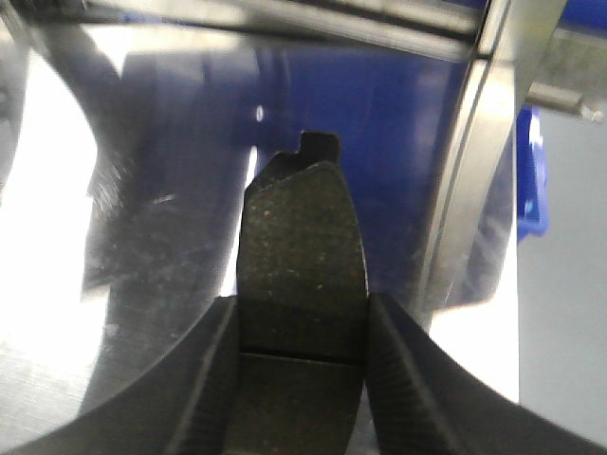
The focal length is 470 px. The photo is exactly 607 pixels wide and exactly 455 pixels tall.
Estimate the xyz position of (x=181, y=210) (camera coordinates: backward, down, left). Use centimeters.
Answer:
(-39.8, -0.1, 10.2)

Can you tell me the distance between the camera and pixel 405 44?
1.763ft

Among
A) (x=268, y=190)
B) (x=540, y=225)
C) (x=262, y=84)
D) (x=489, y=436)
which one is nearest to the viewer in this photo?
(x=489, y=436)

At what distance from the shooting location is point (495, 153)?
16.97 inches

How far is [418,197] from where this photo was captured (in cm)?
40.3

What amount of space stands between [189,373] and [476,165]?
39.1 cm

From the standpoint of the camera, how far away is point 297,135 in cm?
45.4

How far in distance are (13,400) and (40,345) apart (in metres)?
0.038

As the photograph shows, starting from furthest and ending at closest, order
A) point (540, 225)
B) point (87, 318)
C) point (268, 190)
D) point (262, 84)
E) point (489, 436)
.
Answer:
point (540, 225) > point (262, 84) > point (87, 318) > point (268, 190) > point (489, 436)

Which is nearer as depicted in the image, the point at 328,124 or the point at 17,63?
the point at 328,124

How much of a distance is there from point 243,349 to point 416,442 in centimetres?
5.8

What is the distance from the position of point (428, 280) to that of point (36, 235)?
0.313 metres

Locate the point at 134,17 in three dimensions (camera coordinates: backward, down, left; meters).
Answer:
(-0.576, -0.238, 0.204)

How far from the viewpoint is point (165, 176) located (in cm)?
42.2

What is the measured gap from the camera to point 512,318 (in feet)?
1.088

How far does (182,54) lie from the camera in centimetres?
53.2

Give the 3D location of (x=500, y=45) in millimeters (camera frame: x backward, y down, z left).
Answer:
(-490, -173, -205)

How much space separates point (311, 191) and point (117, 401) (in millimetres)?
63

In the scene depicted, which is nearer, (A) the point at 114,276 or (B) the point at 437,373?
(B) the point at 437,373

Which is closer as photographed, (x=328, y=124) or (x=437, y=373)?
(x=437, y=373)

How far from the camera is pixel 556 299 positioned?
1.167m

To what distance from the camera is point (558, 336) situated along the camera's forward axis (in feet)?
3.687

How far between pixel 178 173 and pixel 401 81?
25.0 centimetres
